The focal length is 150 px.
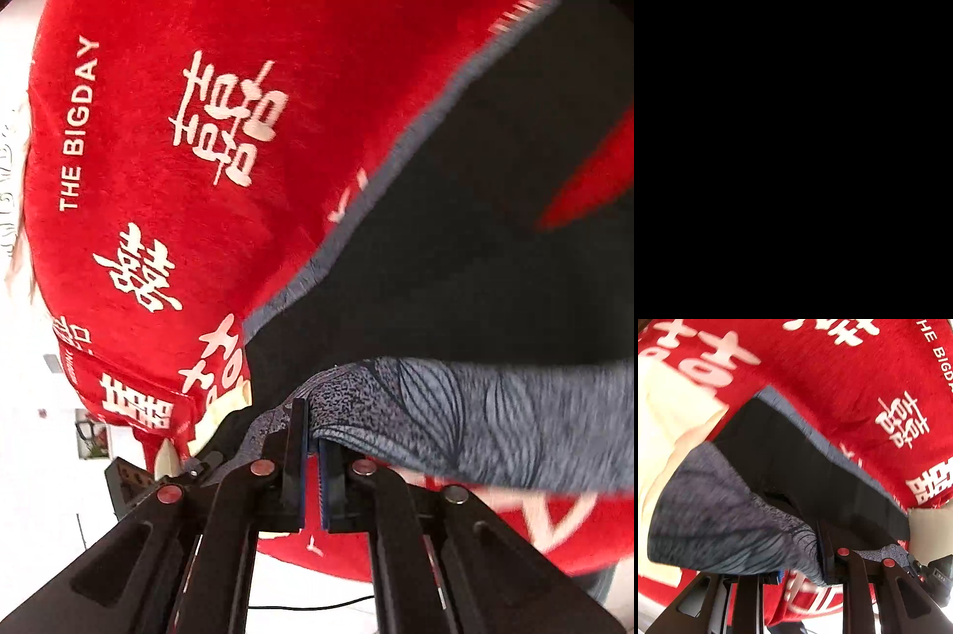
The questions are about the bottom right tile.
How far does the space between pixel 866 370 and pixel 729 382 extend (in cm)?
28.5

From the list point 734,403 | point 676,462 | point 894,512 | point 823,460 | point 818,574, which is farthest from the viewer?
point 894,512

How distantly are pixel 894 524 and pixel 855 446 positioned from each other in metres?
0.38

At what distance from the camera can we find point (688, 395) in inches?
6.84

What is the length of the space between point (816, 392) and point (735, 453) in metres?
0.23

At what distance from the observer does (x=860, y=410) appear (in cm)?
32.1

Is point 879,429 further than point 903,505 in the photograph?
No

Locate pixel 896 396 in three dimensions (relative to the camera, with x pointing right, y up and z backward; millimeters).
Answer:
(242, 199, -265)

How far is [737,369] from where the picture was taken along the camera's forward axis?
9.37 inches

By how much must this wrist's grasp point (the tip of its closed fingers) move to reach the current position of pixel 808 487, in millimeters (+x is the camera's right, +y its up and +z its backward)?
(20, 19, -160)

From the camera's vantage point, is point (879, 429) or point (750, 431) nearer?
point (750, 431)

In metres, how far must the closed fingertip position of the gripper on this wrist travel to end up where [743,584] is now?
0.09

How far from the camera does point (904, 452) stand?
1.283 ft

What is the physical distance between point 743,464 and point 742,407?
0.346ft

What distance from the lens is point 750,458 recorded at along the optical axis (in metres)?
0.23

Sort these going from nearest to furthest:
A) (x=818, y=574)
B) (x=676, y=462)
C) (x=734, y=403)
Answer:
(x=818, y=574) → (x=676, y=462) → (x=734, y=403)

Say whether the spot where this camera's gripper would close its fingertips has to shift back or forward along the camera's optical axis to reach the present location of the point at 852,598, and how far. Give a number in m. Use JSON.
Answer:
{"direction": "back", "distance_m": 0.088}

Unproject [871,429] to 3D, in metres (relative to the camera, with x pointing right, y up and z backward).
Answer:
(0.205, 0.132, -0.358)

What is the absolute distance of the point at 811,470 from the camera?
0.987ft

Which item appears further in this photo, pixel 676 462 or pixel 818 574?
pixel 676 462

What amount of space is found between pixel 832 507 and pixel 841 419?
0.22m

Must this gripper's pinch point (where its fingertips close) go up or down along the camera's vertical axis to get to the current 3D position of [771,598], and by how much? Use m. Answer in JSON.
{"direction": "down", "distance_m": 0.178}

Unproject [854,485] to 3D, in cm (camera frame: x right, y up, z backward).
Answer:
(15.7, -2.5, -37.7)

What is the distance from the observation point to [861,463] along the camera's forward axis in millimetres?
430

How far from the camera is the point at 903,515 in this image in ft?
1.85

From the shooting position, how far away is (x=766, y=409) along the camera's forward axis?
261 millimetres

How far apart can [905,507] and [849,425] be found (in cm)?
61.5
